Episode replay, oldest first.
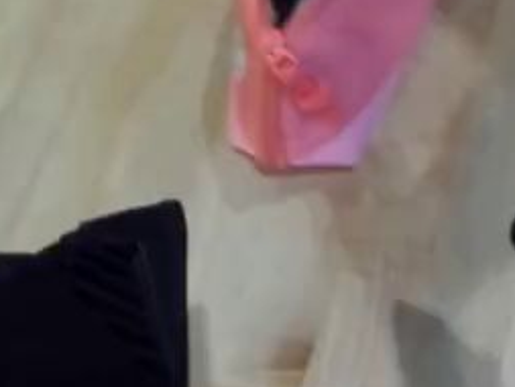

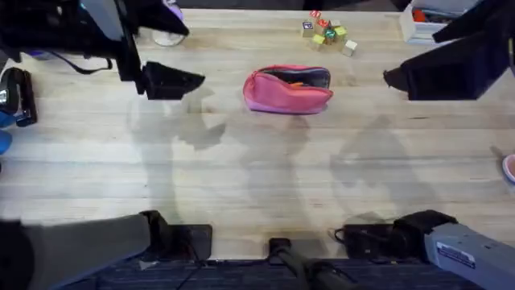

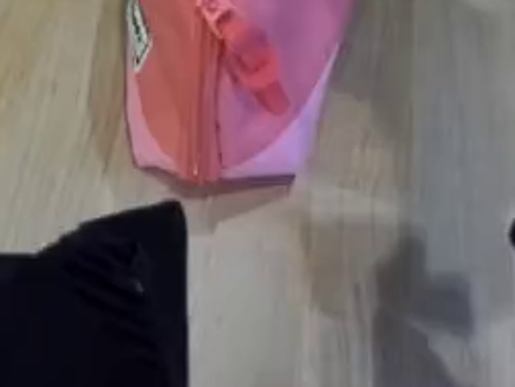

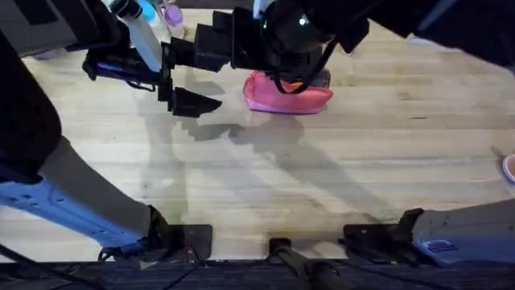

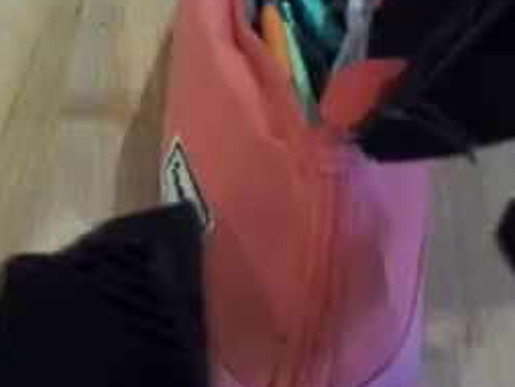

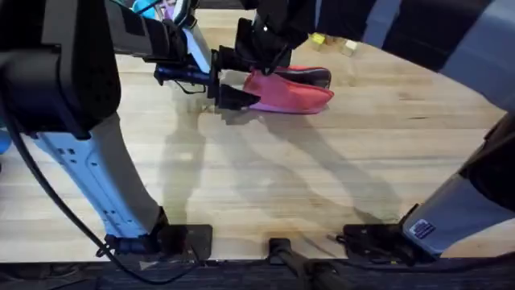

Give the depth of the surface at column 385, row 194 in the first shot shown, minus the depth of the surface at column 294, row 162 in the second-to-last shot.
244 mm
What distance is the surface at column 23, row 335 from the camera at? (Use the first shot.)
111 mm
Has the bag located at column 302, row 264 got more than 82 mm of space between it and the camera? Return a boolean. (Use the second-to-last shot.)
True
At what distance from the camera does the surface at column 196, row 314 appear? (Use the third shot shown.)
301 mm
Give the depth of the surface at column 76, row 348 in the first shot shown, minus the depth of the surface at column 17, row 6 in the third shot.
-247 mm
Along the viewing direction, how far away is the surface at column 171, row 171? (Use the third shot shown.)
313 mm
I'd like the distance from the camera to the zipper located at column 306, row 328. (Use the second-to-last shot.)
197 mm
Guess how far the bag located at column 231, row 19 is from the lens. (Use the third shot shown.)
260 mm
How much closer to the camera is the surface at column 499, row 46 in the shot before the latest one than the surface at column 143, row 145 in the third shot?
199 mm
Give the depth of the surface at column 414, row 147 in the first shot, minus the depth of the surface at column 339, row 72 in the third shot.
66 mm
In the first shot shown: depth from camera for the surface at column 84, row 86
458 mm
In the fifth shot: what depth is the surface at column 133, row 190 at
280 mm
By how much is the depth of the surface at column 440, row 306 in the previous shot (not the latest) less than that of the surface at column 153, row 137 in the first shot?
161 mm
